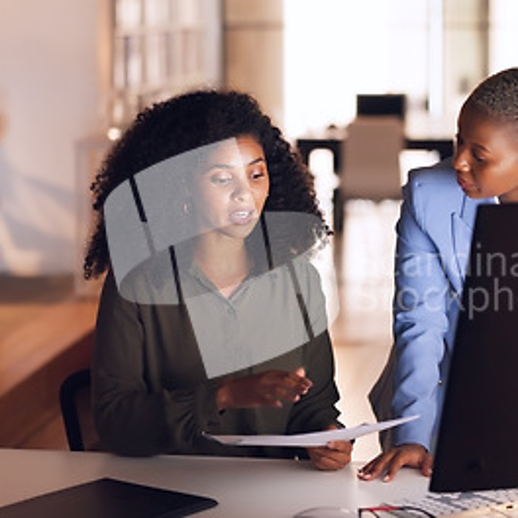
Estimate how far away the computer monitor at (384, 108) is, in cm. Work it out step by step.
Endpoints: (356, 106), (406, 106)
Actual size ≈ 34.6 cm
Apparent size = 406 − 356 = 50 px
Focal length ≈ 1370 px
Distance from the camera = focal length × actual size / apparent size = 1370 × 34.6 / 50 = 948.0 cm
